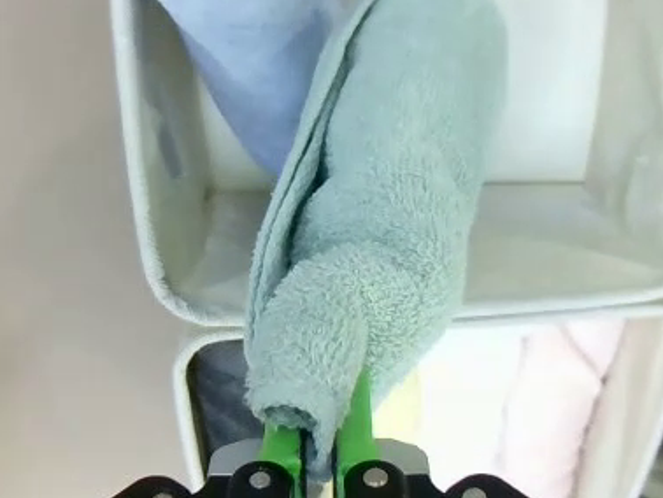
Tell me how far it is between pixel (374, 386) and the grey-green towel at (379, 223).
Approximately 42 millimeters.
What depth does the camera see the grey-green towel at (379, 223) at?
Approximately 164 millimeters.
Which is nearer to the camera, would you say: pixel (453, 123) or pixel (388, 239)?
Pixel (388, 239).
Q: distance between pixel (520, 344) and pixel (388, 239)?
Approximately 256 millimeters.
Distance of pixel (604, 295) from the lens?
Approximately 299 millimeters.
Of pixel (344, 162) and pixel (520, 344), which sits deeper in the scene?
Pixel (520, 344).
